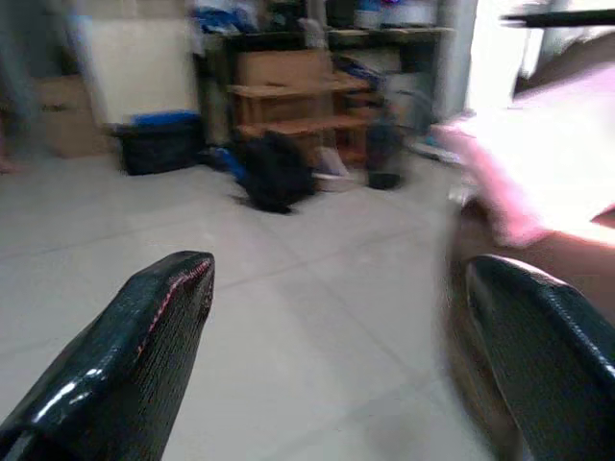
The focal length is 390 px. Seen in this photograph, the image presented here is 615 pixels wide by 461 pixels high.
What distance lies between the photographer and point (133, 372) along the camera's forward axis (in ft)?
0.20

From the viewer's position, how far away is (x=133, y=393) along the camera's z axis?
0.06 metres

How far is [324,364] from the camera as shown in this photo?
91.9cm

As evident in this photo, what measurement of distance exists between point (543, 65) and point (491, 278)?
918mm

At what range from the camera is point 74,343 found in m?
0.06

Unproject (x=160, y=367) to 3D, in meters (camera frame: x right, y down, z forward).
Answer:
(-0.027, 0.024, 0.070)

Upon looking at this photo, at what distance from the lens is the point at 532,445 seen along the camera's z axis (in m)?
0.08

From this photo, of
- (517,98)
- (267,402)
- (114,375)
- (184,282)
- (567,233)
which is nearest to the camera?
(114,375)

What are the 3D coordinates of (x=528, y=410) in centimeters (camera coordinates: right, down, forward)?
(4.3, 3.6, 7.8)

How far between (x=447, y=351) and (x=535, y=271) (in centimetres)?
79.6

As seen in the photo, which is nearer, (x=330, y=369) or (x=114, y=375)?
(x=114, y=375)

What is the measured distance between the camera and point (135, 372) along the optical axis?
61 mm

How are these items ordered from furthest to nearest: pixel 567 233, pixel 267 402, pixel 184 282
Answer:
pixel 267 402, pixel 567 233, pixel 184 282

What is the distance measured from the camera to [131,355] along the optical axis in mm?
61

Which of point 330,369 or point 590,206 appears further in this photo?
point 330,369

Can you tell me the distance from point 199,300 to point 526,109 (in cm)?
72.4

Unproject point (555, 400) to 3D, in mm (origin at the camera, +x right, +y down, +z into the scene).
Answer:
(43, 30, 69)

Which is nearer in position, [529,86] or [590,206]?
[590,206]

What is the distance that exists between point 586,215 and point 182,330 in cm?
67.5

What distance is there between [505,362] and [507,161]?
600mm

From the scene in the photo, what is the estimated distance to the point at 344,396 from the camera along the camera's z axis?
842 millimetres

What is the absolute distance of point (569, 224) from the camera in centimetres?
58.3

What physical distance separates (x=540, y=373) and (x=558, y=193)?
606 millimetres
